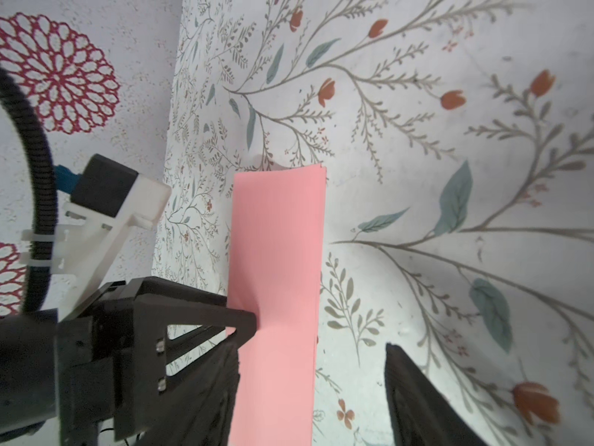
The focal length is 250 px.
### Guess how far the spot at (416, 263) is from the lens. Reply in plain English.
Roughly 4.3 inches from the viewpoint.

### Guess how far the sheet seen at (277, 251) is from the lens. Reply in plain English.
Roughly 7.2 inches from the viewpoint.

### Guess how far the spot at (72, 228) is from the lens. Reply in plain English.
Roughly 6.0 inches from the viewpoint.

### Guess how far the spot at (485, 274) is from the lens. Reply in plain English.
Roughly 3.5 inches from the viewpoint.

